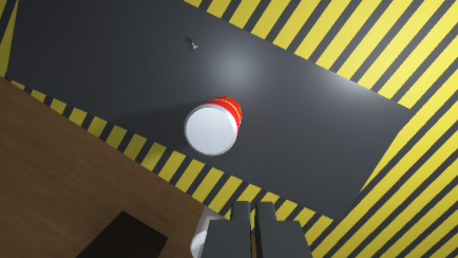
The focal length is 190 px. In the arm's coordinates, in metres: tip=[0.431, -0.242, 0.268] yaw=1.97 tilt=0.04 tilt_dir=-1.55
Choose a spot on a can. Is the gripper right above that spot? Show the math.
Can: pixel (213, 126)
Going straight down, the gripper lands at: (251, 132)
Error right in the image ≈ -0.047 m
Error up in the image ≈ 0.040 m
Image right, in the arm's axes = (cos(yaw), sin(yaw)) = (cos(1.97), sin(1.97)) = (-0.389, 0.921)
Image up, in the arm's axes = (-sin(yaw), cos(yaw)) = (-0.921, -0.389)
Move = error right · image right + error up · image up = -0.047 · (-0.389, 0.921) + 0.040 · (-0.921, -0.389) = (-0.019, -0.059) m
Target = tip + move = (0.431, -0.242) + (-0.019, -0.059) = (0.412, -0.301) m
Distance to move = √((-0.019)² + (-0.059)²) = 0.062 m
Lined up (within 0.02 m)? 0.062 ≥ 0.02, so no
